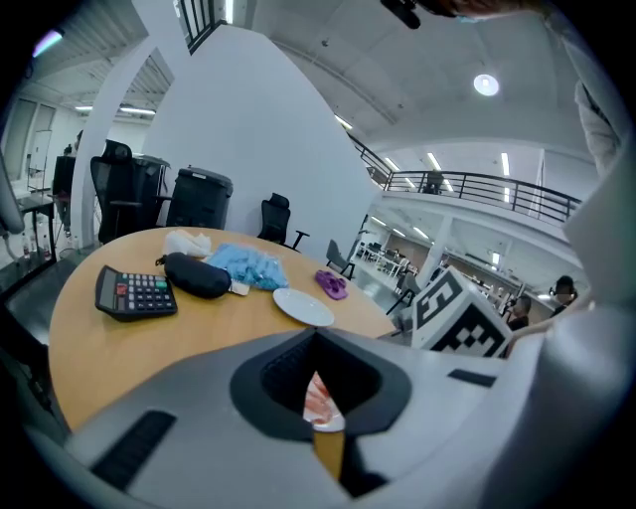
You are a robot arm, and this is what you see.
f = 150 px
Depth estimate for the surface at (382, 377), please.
2.0 in
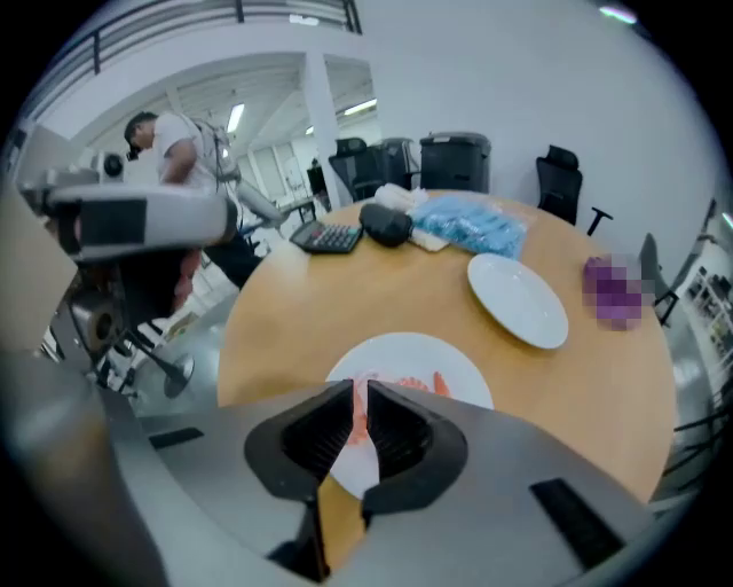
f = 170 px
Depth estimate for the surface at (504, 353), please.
5.9 in
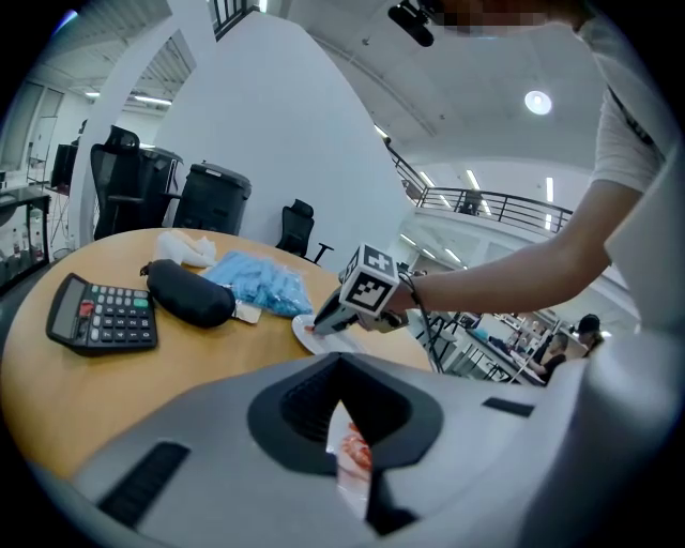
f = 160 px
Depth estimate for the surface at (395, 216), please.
114.7 in
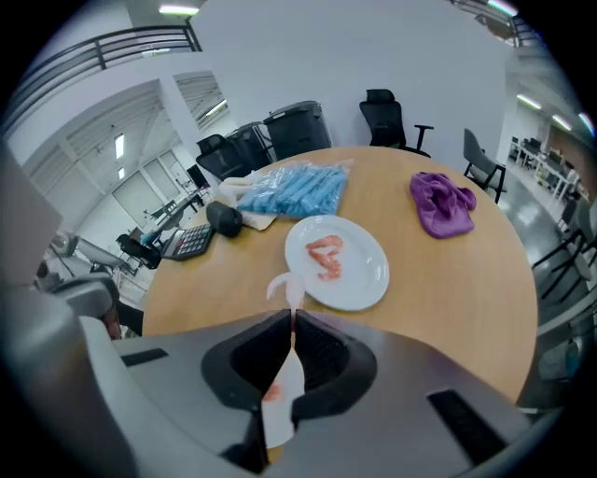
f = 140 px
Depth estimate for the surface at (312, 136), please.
46.1 in
